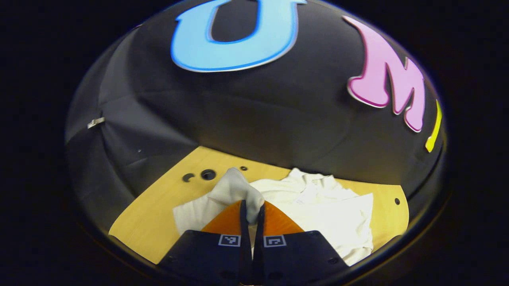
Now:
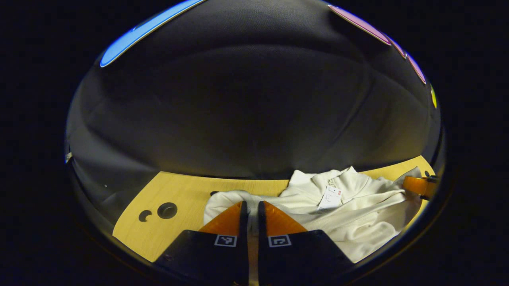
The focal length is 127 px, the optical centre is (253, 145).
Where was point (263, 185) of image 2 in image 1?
[273, 170]
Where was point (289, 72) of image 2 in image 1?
[304, 121]
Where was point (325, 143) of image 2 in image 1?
[313, 154]
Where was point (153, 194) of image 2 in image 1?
[195, 162]
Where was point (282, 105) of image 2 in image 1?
[296, 133]
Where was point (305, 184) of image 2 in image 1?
[298, 178]
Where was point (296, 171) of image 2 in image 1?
[294, 168]
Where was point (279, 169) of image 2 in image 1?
[284, 162]
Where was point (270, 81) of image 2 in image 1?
[294, 122]
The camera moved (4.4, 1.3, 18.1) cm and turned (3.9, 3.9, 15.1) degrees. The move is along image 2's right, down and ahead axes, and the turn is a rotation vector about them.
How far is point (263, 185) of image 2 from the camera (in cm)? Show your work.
In image 1: (273, 170)
Lens distortion: too large to triangulate
Estimated depth ≈ 26.6 cm
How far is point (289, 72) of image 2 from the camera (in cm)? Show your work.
In image 1: (304, 121)
Lens distortion: too large to triangulate
Estimated depth ≈ 10.6 cm
